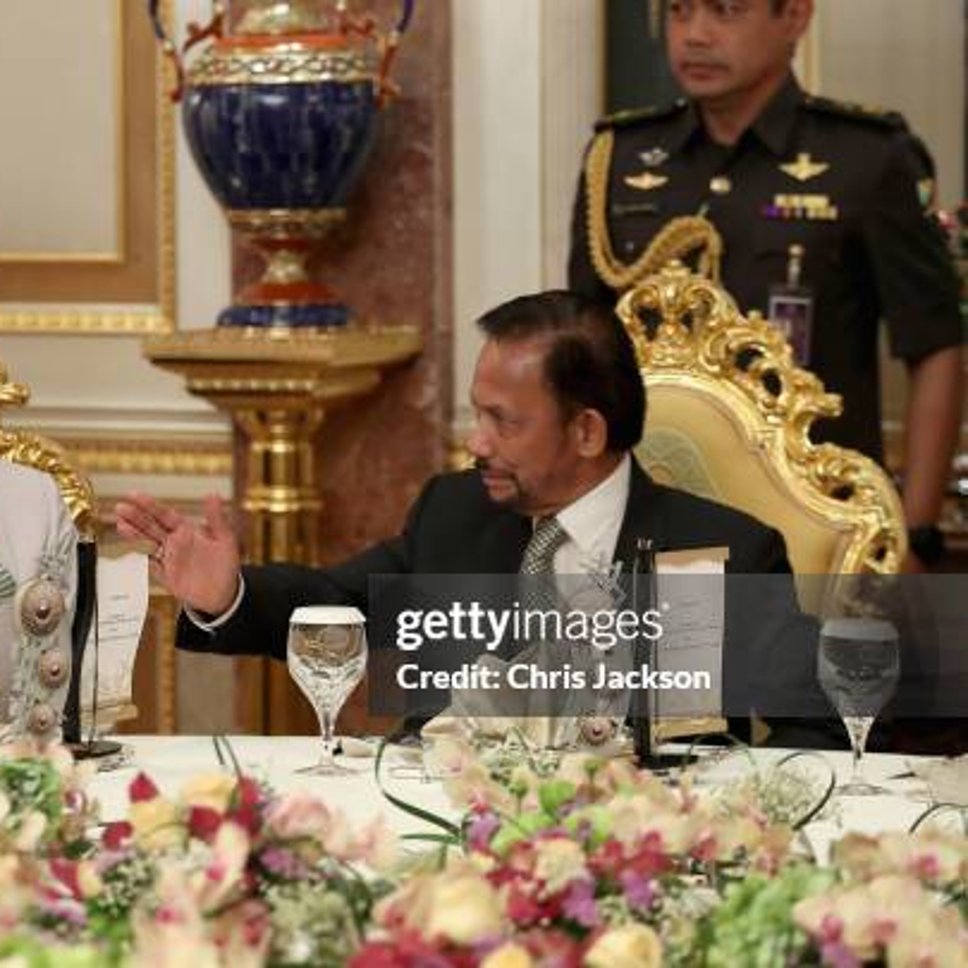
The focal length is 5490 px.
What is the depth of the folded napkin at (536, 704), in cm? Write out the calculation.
Edge pixels: (427, 722), (614, 742)
Physical size ≈ 18.1 cm
Size in pixels = √((614 − 427)² + (742 − 722)²) = 188 px
Depth = focal length × physical size / size in pixels = 5490 × 18.1 / 188 = 528.6 cm
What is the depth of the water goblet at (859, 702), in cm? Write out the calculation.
Edge pixels: (859, 617), (859, 794)
Physical size ≈ 17.1 cm
Size in pixels = 794 − 617 = 177 px
Depth = focal length × physical size / size in pixels = 5490 × 17.1 / 177 = 530.4 cm
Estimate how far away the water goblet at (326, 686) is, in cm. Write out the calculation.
Edge pixels: (326, 605), (326, 775)
Physical size ≈ 17.0 cm
Size in pixels = 775 − 605 = 170 px
Depth = focal length × physical size / size in pixels = 5490 × 17.0 / 170 = 549.0 cm
